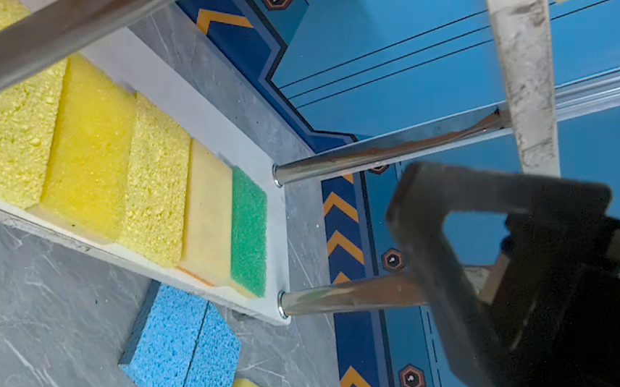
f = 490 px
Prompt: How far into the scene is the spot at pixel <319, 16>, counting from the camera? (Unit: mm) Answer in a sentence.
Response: The camera's distance to the spot at pixel <319, 16> comes out to 740 mm.

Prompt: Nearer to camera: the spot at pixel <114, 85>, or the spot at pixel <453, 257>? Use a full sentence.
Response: Of the spot at pixel <114, 85> and the spot at pixel <453, 257>, the camera is closer to the spot at pixel <453, 257>.

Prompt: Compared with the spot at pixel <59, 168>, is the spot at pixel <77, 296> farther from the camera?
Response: Yes

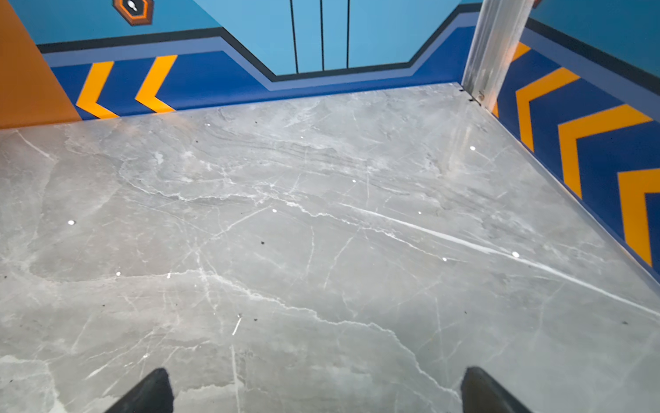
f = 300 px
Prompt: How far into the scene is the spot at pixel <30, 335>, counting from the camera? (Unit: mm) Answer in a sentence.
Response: The camera's distance to the spot at pixel <30, 335> comes out to 186 mm.

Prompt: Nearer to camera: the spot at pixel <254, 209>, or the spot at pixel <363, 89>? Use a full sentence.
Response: Of the spot at pixel <254, 209> and the spot at pixel <363, 89>, the camera is closer to the spot at pixel <254, 209>.

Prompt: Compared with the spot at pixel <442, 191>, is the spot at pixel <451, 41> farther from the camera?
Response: Yes

